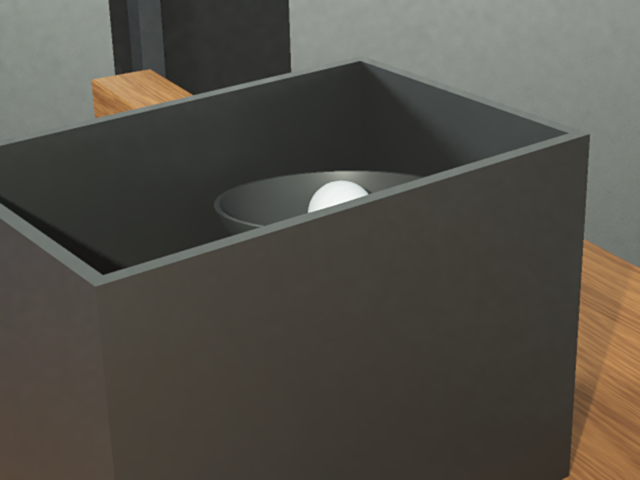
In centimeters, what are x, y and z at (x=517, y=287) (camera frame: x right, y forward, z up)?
(10.8, 73.2, -2.6)

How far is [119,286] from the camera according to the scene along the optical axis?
0.575m

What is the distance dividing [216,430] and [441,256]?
0.148m

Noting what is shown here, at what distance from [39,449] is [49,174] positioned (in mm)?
163

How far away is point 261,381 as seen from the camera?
64.1 centimetres

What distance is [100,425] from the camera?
1.980ft

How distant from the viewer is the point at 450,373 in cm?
72.1

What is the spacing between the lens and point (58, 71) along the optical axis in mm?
3823

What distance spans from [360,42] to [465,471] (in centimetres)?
335.1

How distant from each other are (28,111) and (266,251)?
9.809 feet

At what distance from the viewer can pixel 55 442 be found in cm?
65.7

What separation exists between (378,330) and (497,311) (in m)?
0.084

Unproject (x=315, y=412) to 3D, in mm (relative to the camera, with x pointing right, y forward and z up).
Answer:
(-2, 669, -86)

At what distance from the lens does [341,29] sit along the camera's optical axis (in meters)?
4.169

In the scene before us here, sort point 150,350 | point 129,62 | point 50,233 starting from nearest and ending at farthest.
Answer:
point 150,350 → point 50,233 → point 129,62

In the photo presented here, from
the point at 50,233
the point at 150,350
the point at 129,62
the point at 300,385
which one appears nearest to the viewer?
the point at 150,350

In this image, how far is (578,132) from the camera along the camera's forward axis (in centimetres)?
73.0

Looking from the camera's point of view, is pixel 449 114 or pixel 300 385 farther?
pixel 449 114

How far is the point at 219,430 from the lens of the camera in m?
0.635

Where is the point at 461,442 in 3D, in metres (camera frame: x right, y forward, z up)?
(0.078, 0.745, -0.112)

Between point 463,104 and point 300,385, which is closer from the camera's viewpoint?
point 300,385

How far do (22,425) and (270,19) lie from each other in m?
2.450
